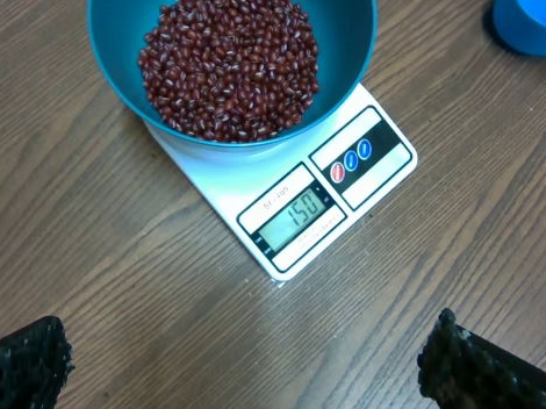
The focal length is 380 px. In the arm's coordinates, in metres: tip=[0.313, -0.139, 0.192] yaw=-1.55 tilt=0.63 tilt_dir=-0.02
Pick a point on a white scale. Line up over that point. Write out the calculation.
White scale: at (376, 150)
Spot straight below the gripper: (244, 295)
Error right in the image ≈ 0.102 m
Error up in the image ≈ 0.113 m
Image right, in the arm's axes = (cos(yaw), sin(yaw)) = (cos(-1.55), sin(-1.55)) = (0.021, -1.000)
Image up, in the arm's axes = (-sin(yaw), cos(yaw)) = (1.000, 0.021)
Move = error right · image right + error up · image up = 0.102 · (0.021, -1.000) + 0.113 · (1.000, 0.021) = (0.115, -0.100) m
Target = tip + move = (0.313, -0.139) + (0.115, -0.100) = (0.428, -0.239) m
Length of the move = √(0.115² + (-0.100)²) = 0.152 m
Lined up before moving (within 0.02 m)? 0.152 ≥ 0.02, so no
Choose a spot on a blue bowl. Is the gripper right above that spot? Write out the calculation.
Blue bowl: at (349, 83)
Spot straight below the gripper: (244, 295)
Error right in the image ≈ 0.060 m
Error up in the image ≈ 0.130 m
Image right, in the arm's axes = (cos(yaw), sin(yaw)) = (cos(-1.55), sin(-1.55)) = (0.021, -1.000)
Image up, in the arm's axes = (-sin(yaw), cos(yaw)) = (1.000, 0.021)
Move = error right · image right + error up · image up = 0.060 · (0.021, -1.000) + 0.130 · (1.000, 0.021) = (0.131, -0.057) m
Target = tip + move = (0.313, -0.139) + (0.131, -0.057) = (0.444, -0.196) m
Length of the move = √(0.131² + (-0.057)²) = 0.143 m
Lined up (within 0.02 m)? 0.143 ≥ 0.02, so no
